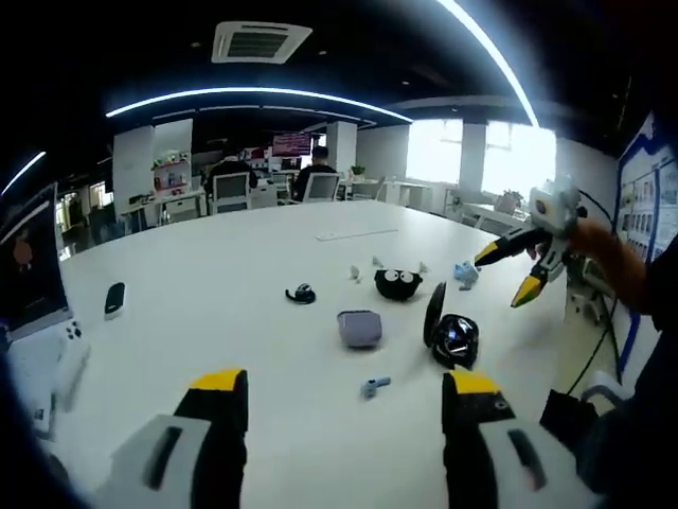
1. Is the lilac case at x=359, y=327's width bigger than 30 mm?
yes
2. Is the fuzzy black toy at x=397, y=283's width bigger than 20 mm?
yes
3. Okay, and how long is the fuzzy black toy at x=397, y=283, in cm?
6.7 cm
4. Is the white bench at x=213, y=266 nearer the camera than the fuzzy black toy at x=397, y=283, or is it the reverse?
the fuzzy black toy
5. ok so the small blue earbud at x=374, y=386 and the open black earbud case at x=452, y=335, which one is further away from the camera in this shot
the open black earbud case
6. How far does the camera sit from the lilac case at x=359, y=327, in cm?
23.8 cm
